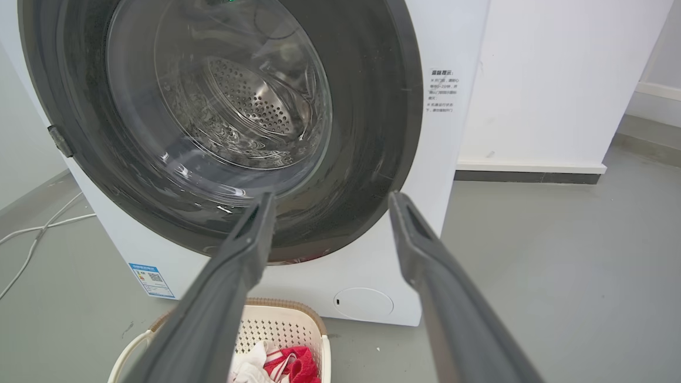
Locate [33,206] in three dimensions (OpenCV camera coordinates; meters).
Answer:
(-1.199, 0.061, 1.021)

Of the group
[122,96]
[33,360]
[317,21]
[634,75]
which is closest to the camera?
[317,21]

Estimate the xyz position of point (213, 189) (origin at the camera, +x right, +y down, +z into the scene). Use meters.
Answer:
(-0.199, -0.004, 0.439)

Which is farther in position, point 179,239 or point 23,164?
point 23,164

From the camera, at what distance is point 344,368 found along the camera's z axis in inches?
21.89

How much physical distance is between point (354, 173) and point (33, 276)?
1.02 meters

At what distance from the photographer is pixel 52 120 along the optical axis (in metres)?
0.36

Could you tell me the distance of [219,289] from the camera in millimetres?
72

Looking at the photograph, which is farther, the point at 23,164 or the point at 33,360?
the point at 23,164

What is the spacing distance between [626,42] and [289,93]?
959mm

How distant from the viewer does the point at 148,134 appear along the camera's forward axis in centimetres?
40.6

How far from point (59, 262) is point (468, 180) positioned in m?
1.35

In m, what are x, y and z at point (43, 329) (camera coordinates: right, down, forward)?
(-0.706, 0.330, 0.621)

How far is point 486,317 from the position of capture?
0.215 feet

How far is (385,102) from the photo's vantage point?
0.944 feet

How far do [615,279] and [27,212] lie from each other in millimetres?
1883

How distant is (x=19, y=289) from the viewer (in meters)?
0.71

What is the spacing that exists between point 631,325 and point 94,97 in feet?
3.43

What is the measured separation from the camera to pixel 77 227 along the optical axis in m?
0.93

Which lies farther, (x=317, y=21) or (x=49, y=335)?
(x=49, y=335)

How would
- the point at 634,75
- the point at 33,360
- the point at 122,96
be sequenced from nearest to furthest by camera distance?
1. the point at 122,96
2. the point at 33,360
3. the point at 634,75

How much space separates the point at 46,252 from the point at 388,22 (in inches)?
46.55

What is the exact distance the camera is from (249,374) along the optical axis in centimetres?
47.4
